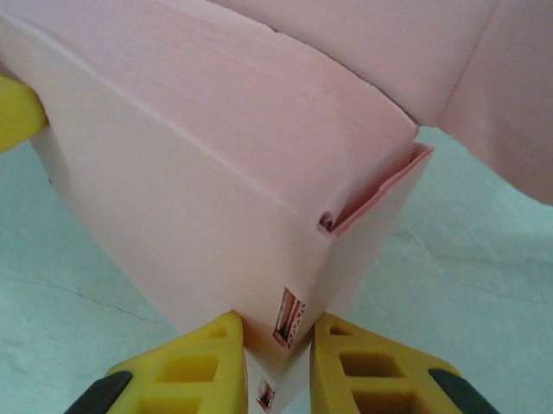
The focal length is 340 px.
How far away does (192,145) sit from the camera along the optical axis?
67 mm

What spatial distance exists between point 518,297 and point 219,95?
0.152 metres

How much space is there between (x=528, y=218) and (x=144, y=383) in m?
0.173

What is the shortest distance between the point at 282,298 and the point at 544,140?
2.24 inches

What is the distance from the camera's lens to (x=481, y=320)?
0.146 metres

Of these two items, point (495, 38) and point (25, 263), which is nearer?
point (495, 38)

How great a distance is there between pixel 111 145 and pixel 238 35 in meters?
0.046

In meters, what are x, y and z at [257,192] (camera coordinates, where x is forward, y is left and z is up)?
(0.060, 0.003, 0.003)

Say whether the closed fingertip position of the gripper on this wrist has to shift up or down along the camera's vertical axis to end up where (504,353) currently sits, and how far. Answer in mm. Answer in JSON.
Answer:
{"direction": "down", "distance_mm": 25}

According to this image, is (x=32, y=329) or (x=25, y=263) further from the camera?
(x=25, y=263)

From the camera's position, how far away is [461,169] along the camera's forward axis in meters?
0.173

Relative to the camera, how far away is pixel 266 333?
0.271ft

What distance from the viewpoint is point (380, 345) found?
0.237 ft

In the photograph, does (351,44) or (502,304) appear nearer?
(351,44)

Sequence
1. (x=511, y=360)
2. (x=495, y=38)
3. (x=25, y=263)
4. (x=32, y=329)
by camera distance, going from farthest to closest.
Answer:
(x=25, y=263)
(x=32, y=329)
(x=511, y=360)
(x=495, y=38)

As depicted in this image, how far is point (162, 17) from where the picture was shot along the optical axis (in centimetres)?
9.3

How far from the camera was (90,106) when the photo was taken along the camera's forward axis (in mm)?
92

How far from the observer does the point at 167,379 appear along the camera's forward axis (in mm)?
68

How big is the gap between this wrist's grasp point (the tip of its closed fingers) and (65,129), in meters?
0.099

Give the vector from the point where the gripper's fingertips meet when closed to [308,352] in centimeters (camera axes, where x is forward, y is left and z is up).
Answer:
(0.2, -0.9, -0.6)

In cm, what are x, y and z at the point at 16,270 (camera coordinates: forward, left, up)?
(23.3, 17.7, -4.3)

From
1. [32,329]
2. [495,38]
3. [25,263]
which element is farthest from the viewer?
[25,263]

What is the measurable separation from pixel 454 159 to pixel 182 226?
15.1 centimetres

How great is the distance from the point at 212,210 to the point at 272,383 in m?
0.054

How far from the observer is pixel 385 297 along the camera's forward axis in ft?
0.527

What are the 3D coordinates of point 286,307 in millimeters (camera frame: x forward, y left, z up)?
(72, -3, -21)

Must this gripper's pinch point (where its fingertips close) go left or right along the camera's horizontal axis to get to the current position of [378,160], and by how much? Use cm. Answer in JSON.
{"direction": "right", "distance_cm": 1.8}
